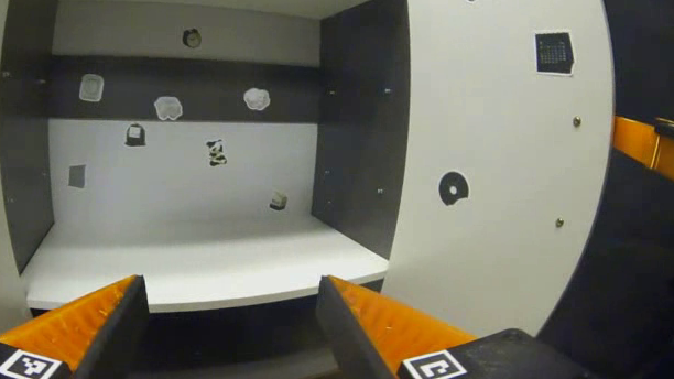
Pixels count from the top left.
Depth estimate for the open cabinet located at (204,57), please. (Unit: metres) Answer: Approximately 0.516 m.
At what distance from the camera does the spot at pixel (45,82) appear? (Unit: metres) Answer: Roughly 0.370 m from the viewpoint.
Estimate the camera's range to the spot at pixel (359,55). (Unit: metres) Answer: Maybe 0.521 m.
Which lies at a shorter distance from the camera: the spot at pixel (529,56) or the spot at pixel (284,371)? Answer: That's the spot at pixel (529,56).
If I'm looking through this camera, how far away is the spot at pixel (476,306)? (Unit: metres) Answer: 0.332 m from the camera.
Which is further off, the spot at pixel (155,370) or the spot at pixel (329,182)? Answer: The more distant is the spot at pixel (329,182).
Measure the spot at pixel (155,370) to the open cabinet located at (204,57), straight line. (Unit: metres) Answer: 0.570 m
